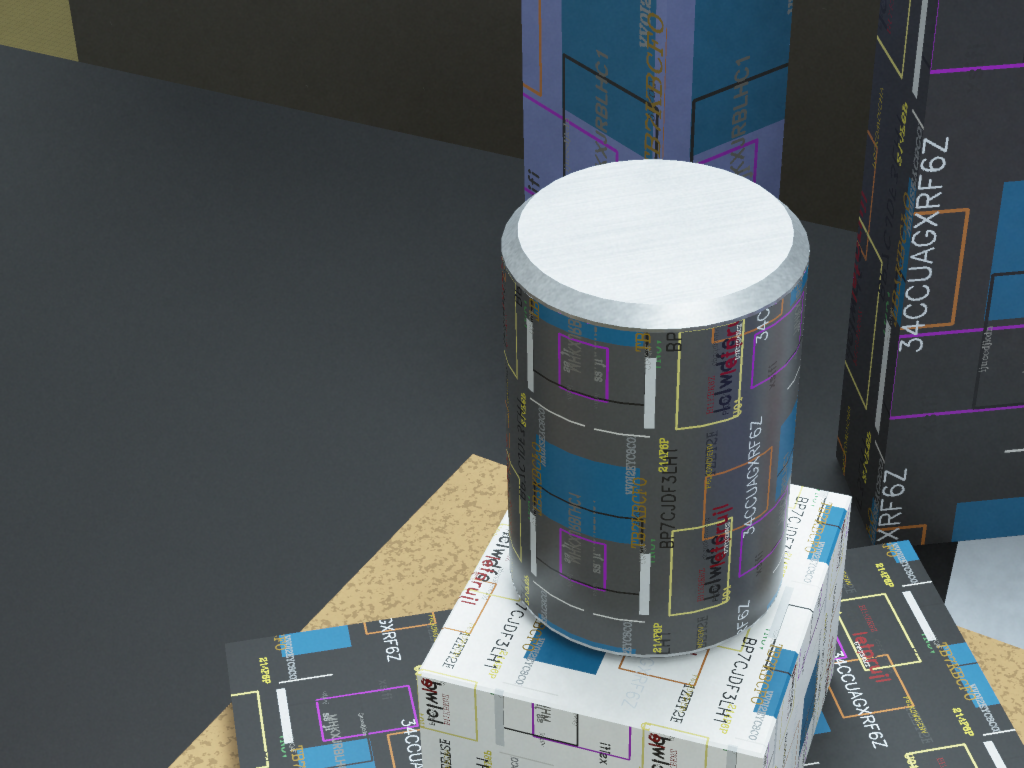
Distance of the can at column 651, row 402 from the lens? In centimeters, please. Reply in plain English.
In camera coordinates, the can at column 651, row 402 has a depth of 45.9 cm.

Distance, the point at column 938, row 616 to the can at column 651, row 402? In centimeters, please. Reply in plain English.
Measured in 3D, the distance from the point at column 938, row 616 to the can at column 651, row 402 is 20.8 cm.

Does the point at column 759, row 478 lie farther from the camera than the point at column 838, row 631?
No.

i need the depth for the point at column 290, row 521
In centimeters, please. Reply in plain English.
The point at column 290, row 521 sits 78.8 cm from the camera.

